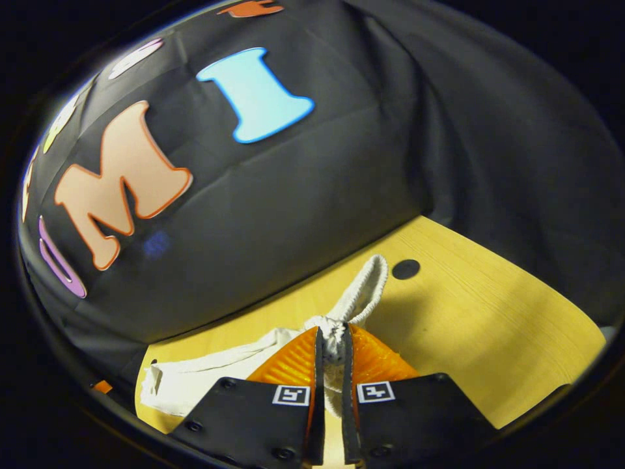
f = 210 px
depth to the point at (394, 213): 44.2 centimeters
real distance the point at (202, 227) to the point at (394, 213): 40.9 centimeters
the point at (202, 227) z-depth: 36.8 centimeters
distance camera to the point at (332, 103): 32.6 centimeters
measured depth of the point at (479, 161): 37.2 centimeters
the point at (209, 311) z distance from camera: 45.4 centimeters
